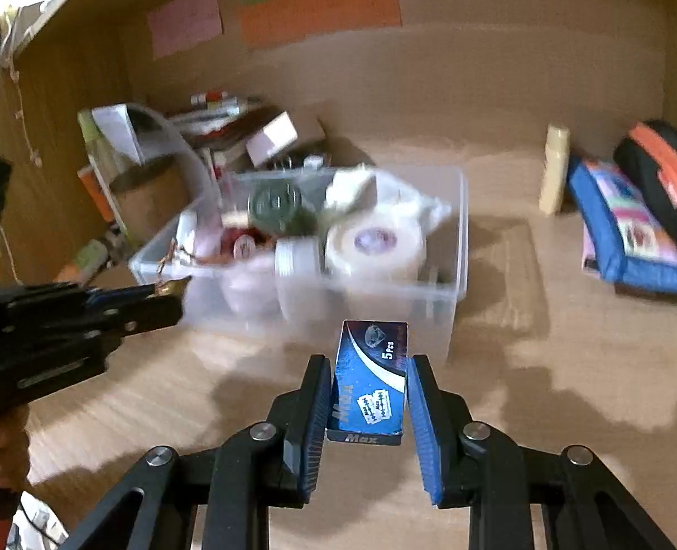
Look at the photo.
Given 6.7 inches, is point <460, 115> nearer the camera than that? no
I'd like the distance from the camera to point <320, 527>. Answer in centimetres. 14.8 centimetres
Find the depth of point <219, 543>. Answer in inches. 1.7 inches
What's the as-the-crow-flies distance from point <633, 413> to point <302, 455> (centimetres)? 21.9 centimetres
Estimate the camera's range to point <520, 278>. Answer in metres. 0.267 metres
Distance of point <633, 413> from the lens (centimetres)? 14.8 centimetres
